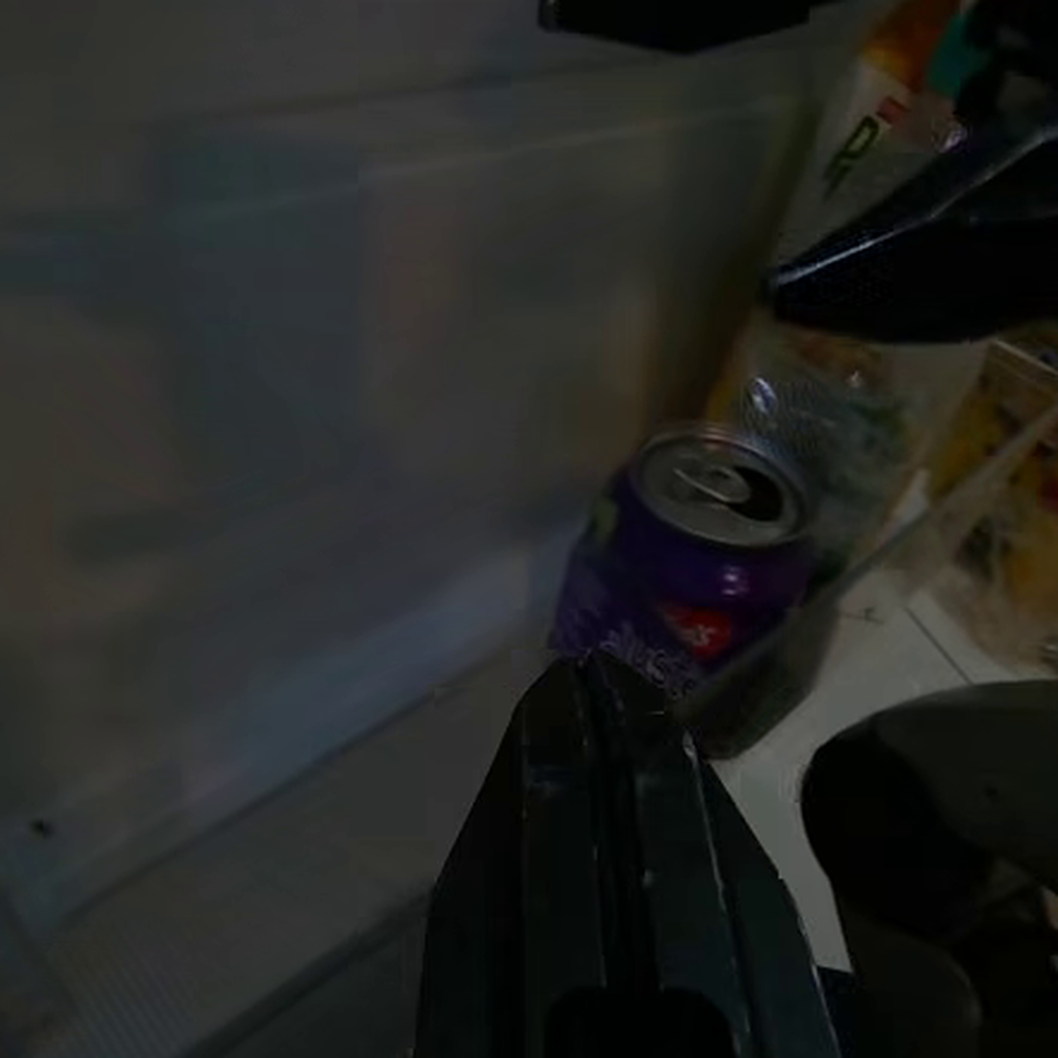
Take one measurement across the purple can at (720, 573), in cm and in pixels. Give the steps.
True size ~ 5.9 cm
Endpoints: (594, 513), (792, 607)
Size in pixels = sqrt((792 - 594)**2 + (607 - 513)**2) = 219 px
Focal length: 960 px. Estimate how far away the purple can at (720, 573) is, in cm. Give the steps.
Depth = focal length * true size / size in pixels = 960 * 5.9 / 219 = 25.9 cm
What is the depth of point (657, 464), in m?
0.258
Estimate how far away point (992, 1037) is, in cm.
37.4
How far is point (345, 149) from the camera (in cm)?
23.6
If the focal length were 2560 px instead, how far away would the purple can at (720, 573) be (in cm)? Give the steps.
Depth = focal length * true size / size in pixels = 2560 * 5.9 / 219 = 69.0 cm
